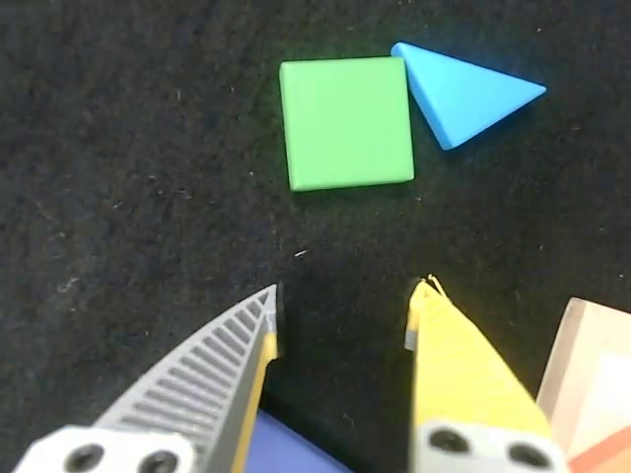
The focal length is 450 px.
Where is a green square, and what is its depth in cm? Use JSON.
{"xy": [345, 105], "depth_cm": 13.0}
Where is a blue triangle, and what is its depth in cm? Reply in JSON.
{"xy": [463, 98], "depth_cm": 13.5}
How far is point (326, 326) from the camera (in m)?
0.14
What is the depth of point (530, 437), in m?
0.08
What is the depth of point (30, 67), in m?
0.13
